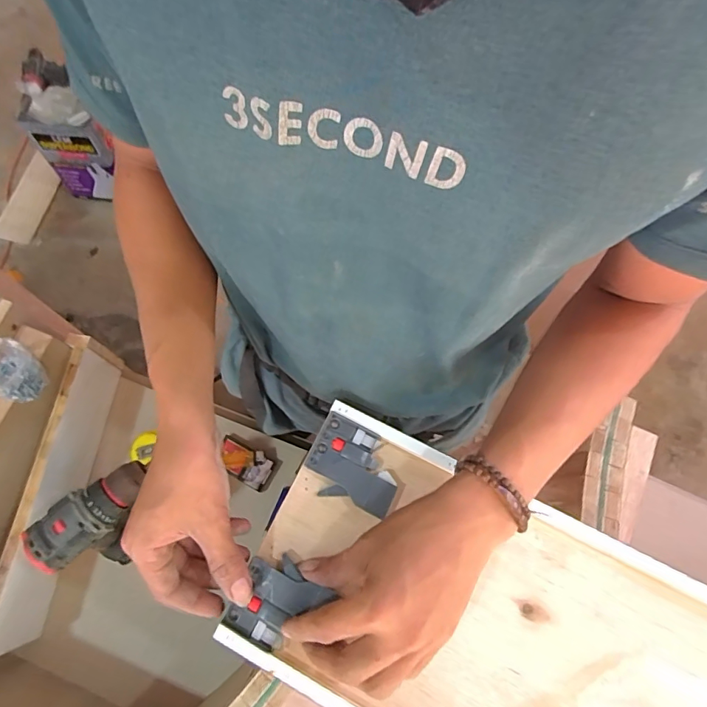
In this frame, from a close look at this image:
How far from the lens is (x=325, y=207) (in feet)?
0.786

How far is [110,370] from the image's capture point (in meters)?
0.718

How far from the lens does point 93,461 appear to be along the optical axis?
2.295 ft

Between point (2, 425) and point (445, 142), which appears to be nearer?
point (445, 142)

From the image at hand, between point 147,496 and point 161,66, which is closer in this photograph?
point 161,66

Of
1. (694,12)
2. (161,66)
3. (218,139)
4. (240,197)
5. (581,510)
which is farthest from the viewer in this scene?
(581,510)

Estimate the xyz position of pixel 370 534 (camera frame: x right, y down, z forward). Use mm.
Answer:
(10, 126, 314)

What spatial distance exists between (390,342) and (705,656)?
0.323 meters

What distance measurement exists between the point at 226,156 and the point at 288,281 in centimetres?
8.2

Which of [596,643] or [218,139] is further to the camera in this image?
[596,643]

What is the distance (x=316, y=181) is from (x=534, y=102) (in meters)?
0.101

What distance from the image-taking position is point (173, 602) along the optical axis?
30.9cm

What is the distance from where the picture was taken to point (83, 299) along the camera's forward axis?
1.593 meters

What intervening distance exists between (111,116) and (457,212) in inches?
9.86

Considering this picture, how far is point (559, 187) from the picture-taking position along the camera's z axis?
0.191 metres

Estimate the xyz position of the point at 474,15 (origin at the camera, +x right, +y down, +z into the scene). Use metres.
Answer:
(0.038, -0.109, 0.151)

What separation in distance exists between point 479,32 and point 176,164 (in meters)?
0.168

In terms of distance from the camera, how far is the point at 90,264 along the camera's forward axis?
5.288 ft

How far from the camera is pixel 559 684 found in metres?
0.330

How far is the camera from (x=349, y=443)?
1.225 ft

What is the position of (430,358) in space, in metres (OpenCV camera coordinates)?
(0.056, 0.004, 0.344)

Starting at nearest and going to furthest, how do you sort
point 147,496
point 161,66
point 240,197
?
point 161,66 < point 240,197 < point 147,496

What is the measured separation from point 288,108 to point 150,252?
202mm
